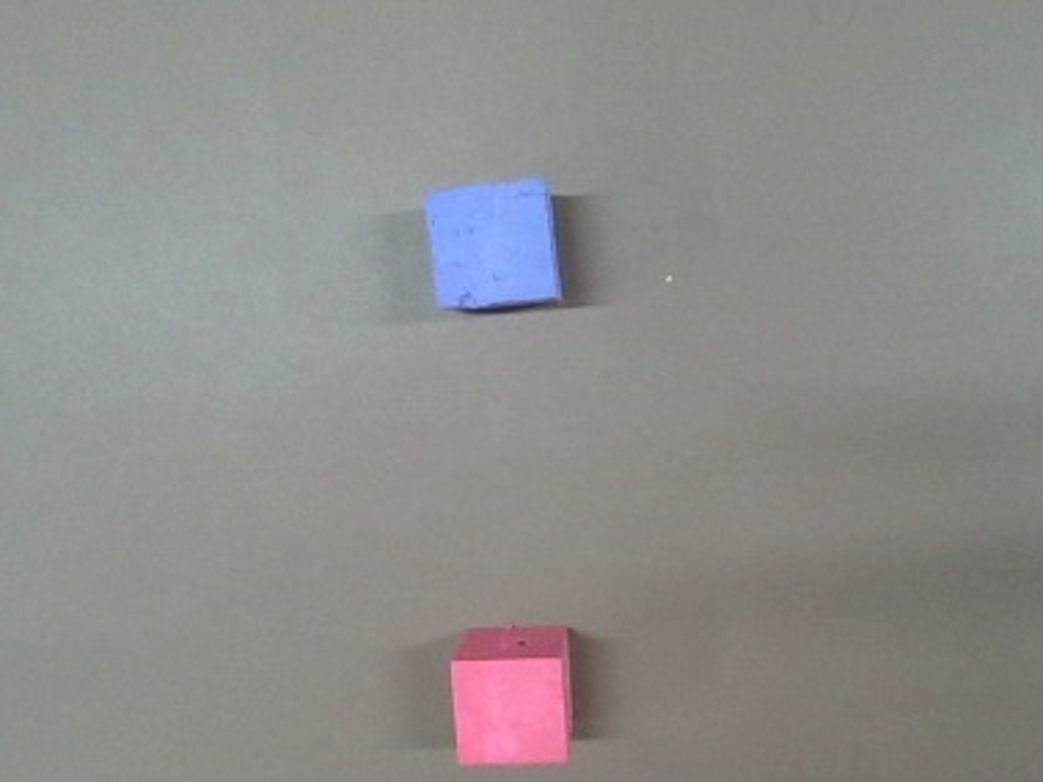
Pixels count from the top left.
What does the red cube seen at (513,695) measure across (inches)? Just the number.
2.6
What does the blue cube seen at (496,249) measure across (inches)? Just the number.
2.5
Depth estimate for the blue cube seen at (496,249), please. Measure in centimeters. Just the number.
53.5
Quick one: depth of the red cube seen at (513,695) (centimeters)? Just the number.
57.3
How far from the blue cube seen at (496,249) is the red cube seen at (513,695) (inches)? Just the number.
9.2
